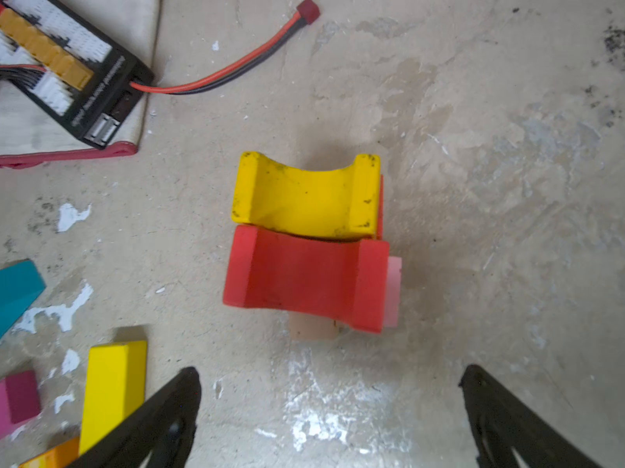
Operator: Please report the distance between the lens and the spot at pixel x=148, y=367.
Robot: About 6.8 in.
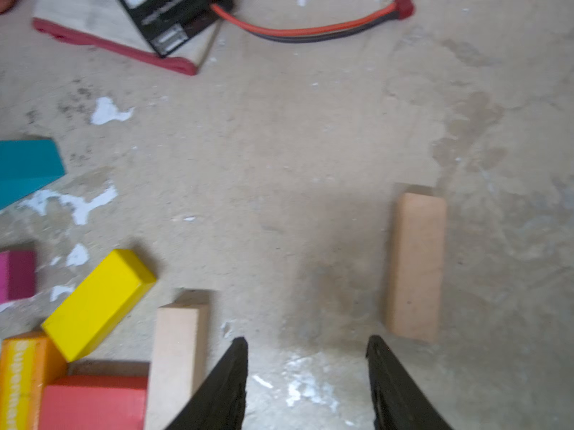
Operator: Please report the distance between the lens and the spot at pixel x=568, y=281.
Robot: About 5.2 in.
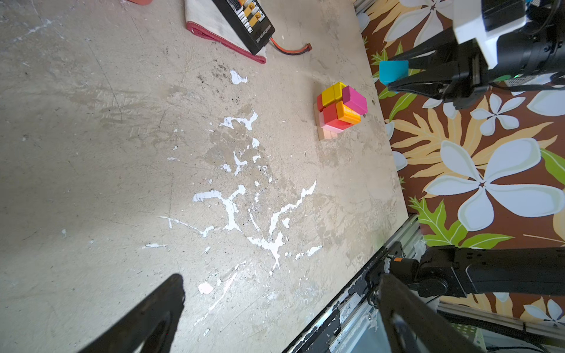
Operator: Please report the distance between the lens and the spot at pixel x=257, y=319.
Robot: About 10.3 in.
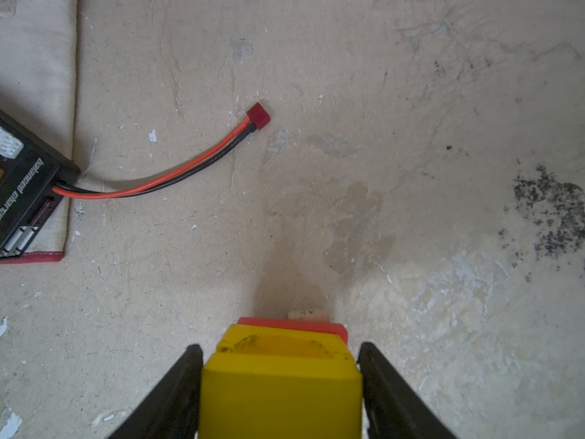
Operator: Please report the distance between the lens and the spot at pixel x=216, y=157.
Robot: About 6.5 in.
